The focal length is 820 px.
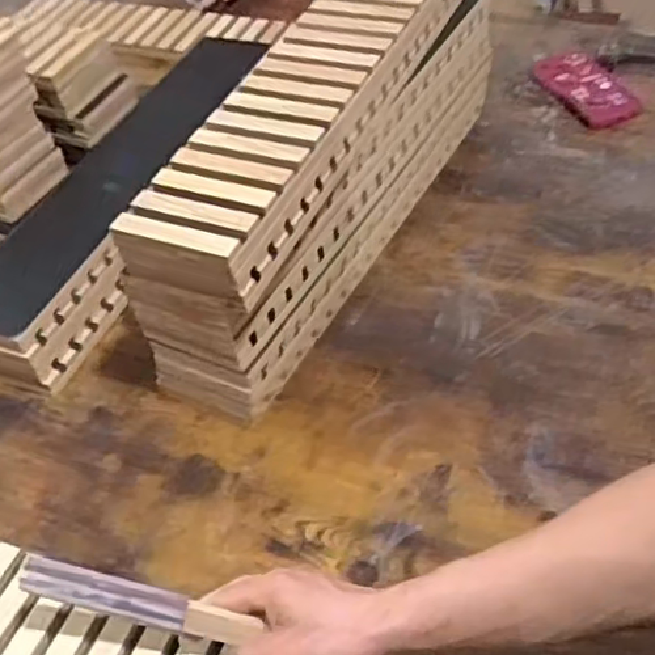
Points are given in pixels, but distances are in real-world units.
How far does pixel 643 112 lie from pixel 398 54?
0.36 meters

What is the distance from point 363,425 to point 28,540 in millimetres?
328

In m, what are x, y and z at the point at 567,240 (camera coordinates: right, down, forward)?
(0.265, -0.096, 0.913)

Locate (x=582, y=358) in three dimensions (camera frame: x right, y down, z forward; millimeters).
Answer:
(246, 30, 794)

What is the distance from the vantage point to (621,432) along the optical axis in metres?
0.73

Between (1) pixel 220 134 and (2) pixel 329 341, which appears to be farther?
(2) pixel 329 341

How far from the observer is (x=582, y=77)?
1067 millimetres

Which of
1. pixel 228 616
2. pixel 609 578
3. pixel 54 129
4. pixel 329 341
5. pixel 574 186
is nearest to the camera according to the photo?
pixel 609 578

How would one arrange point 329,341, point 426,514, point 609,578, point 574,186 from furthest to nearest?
point 574,186
point 329,341
point 426,514
point 609,578

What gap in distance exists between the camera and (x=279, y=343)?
2.508ft

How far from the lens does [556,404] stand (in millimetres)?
766

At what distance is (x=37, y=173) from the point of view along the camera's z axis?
3.502 feet

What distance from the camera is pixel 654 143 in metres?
0.98

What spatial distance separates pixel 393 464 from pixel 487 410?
104 mm

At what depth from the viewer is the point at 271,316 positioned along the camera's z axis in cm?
75.3

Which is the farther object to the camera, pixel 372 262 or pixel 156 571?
pixel 372 262

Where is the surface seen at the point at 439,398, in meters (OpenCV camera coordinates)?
(0.107, 0.068, 0.784)

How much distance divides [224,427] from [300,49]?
378 mm

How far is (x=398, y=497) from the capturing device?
72.0 centimetres

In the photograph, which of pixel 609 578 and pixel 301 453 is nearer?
pixel 609 578

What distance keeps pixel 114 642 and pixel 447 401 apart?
0.37 m

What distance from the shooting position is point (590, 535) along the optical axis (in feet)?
1.55

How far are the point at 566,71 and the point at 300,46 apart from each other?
1.426 ft
